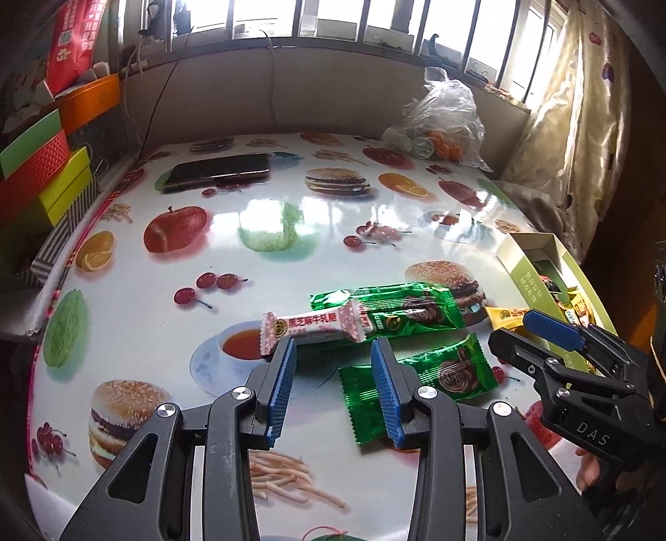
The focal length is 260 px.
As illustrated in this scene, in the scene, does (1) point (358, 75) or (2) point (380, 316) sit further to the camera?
(1) point (358, 75)

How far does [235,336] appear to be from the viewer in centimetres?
18.3

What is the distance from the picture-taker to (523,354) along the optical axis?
0.11 m

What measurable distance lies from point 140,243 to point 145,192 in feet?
0.41

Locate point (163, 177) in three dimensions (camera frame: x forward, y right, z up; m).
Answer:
(0.322, -0.269, 0.164)

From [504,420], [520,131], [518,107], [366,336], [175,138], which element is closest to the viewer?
[504,420]

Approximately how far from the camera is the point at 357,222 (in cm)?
28.8

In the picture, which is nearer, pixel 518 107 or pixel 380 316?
pixel 380 316

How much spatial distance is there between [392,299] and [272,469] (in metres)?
0.16

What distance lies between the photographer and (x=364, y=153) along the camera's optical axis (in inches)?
16.87

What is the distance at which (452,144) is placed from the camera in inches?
17.09

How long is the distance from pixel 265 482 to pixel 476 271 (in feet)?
0.95

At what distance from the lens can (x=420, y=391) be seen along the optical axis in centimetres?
7.6

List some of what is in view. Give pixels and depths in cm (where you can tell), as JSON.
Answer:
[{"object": "long green packet", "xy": [400, 310], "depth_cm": 19.7}, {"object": "dark phone", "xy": [219, 171], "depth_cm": 32.3}, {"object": "curtain", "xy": [583, 125]}, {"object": "pink-and-white bar", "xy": [316, 329], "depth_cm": 17.2}]

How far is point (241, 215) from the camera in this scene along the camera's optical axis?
273 mm

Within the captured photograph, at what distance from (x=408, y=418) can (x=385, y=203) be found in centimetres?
29.4

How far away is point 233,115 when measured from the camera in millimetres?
433

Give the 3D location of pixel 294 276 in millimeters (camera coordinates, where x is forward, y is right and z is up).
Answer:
(227, -33, 2)
